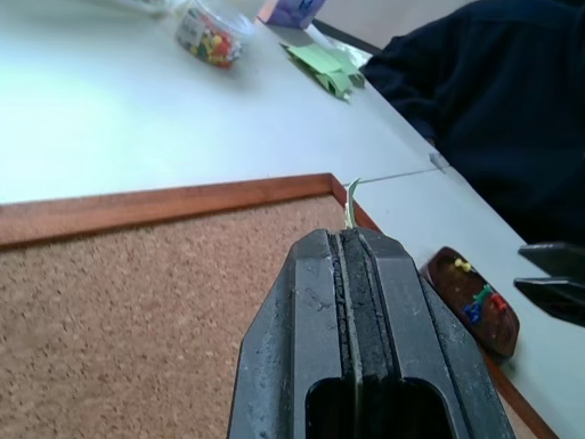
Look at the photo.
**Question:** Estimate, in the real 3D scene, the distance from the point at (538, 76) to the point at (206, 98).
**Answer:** ~0.582 m

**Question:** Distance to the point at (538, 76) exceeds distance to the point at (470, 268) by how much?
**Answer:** ~0.317 m

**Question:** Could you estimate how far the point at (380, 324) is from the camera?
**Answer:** ~0.066 m

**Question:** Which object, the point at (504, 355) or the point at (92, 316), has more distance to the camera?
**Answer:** The point at (504, 355)

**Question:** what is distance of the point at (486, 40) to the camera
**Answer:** ~0.733 m

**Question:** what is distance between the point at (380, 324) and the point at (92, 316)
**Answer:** ~0.128 m

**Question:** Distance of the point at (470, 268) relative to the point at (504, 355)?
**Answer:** ~0.083 m

